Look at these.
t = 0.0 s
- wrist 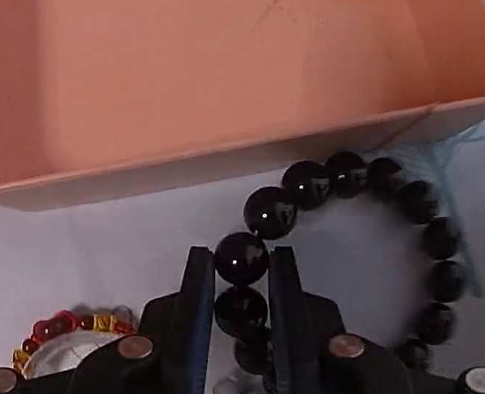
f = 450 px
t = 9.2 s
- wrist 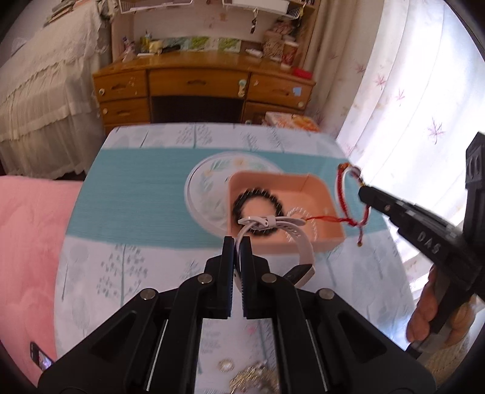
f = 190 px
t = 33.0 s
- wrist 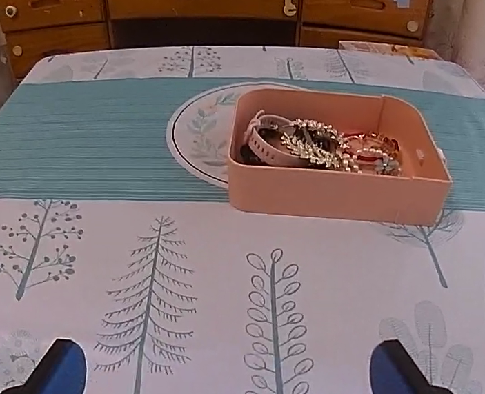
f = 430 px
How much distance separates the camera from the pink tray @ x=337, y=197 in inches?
12.7 in
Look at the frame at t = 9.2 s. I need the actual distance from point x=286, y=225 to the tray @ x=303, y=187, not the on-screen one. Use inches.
8.7 in
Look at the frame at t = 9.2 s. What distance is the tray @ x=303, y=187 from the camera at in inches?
13.5 in
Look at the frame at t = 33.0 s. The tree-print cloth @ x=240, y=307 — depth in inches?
10.8 in
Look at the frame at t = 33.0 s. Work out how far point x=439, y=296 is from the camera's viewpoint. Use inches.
11.1 in
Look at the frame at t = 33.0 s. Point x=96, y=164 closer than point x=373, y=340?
no
